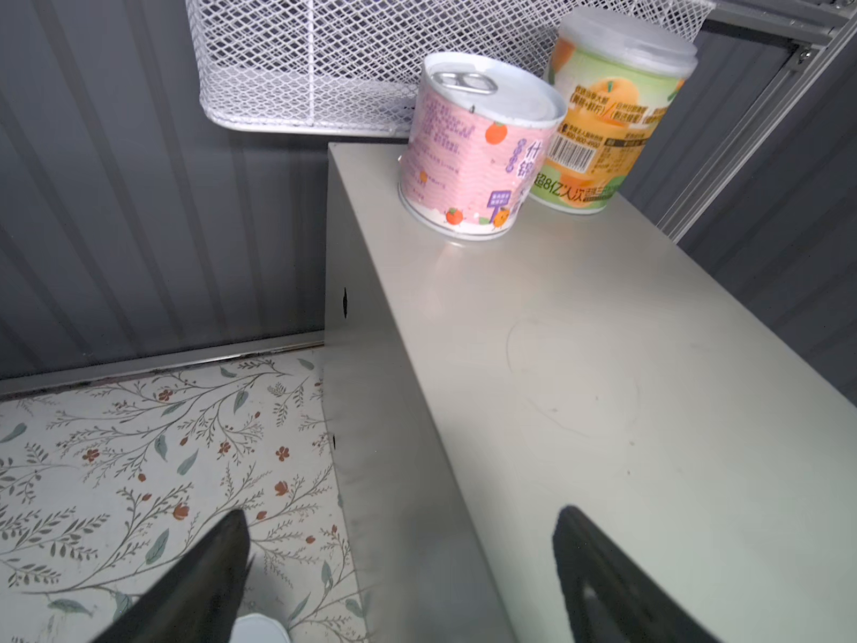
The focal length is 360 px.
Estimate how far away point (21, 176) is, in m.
0.324
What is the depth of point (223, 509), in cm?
40.8
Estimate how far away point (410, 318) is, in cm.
16.0
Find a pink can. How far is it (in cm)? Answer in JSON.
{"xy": [488, 110], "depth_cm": 16.1}
